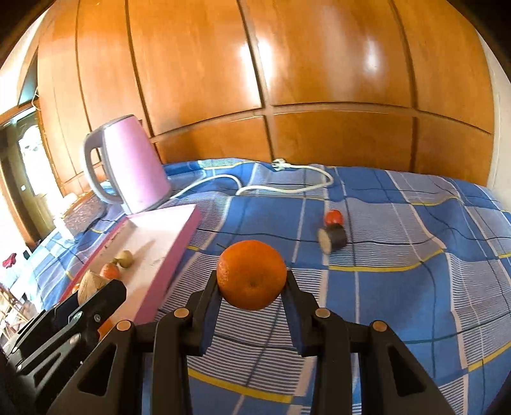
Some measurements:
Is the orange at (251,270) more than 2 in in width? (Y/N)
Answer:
N
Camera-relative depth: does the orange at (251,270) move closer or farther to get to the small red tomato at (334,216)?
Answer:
farther
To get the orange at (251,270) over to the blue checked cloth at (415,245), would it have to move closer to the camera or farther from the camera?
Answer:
farther
